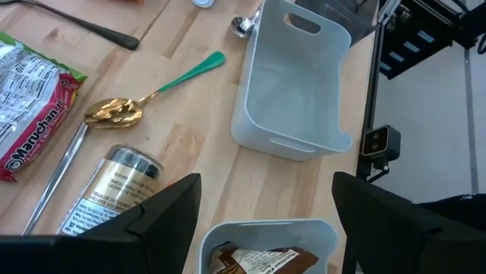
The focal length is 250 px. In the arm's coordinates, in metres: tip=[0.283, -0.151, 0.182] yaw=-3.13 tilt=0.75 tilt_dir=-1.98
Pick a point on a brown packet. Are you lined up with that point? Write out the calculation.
Brown packet: pixel (291, 259)
Going straight down, the gripper lands at: (194, 206)
Offset right in the image ≈ 0.058 m
Offset up in the image ≈ -0.046 m
Image right, in the arm's axes = (cos(yaw), sin(yaw)) = (cos(-3.13), sin(-3.13)) = (-1.000, -0.012)
Image up, in the arm's axes = (-sin(yaw), cos(yaw)) = (0.012, -1.000)
Move = offset right × image right + offset up × image up = 0.058 × (-1.000, -0.012) + (-0.046) × (0.012, -1.000) = (-0.059, 0.045) m
New position = tip + move = (0.283, -0.151) + (-0.059, 0.045) = (0.224, -0.106) m
Length of the move = √((-0.059)² + 0.045²) = 0.074 m
Lined up (within 0.02 m)? 0.074 ≥ 0.02, so no
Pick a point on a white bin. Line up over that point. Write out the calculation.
White bin: pixel (285, 114)
Going straight down, the gripper lands at: (194, 206)
Offset right in the image ≈ 0.125 m
Offset up in the image ≈ 0.133 m
Image right, in the arm's axes = (cos(yaw), sin(yaw)) = (cos(-3.13), sin(-3.13)) = (-1.000, -0.012)
Image up, in the arm's axes = (-sin(yaw), cos(yaw)) = (0.012, -1.000)
Move = offset right × image right + offset up × image up = 0.125 × (-1.000, -0.012) + 0.133 × (0.012, -1.000) = (-0.123, -0.135) m
New position = tip + move = (0.283, -0.151) + (-0.123, -0.135) = (0.160, -0.286) m
Length of the move = √((-0.123)² + (-0.135)²) = 0.183 m
Lined up already (within 0.02 m)? 0.183 ≥ 0.02, so no
